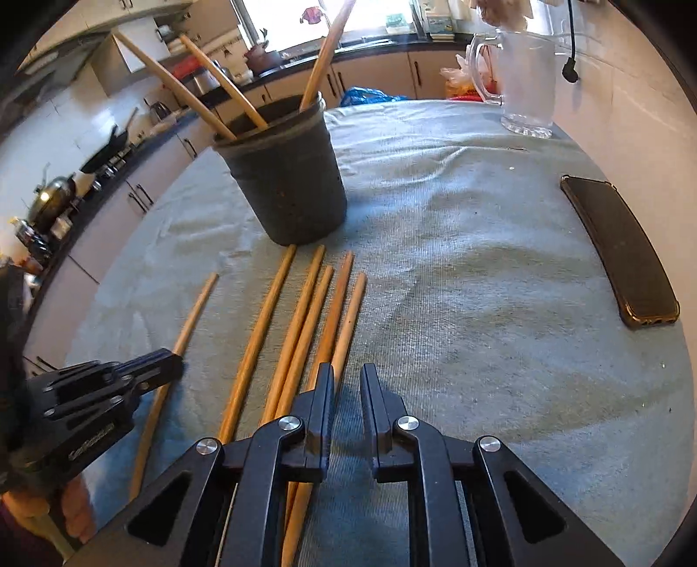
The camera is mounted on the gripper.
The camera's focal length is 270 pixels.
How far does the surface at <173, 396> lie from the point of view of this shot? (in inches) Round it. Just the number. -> 6
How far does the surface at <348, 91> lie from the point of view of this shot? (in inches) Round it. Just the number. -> 27
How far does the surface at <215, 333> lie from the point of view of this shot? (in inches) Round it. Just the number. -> 7
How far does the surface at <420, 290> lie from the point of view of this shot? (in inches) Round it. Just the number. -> 6
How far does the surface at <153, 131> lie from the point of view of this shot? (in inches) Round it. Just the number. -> 38
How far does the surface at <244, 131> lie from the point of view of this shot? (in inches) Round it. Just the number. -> 7
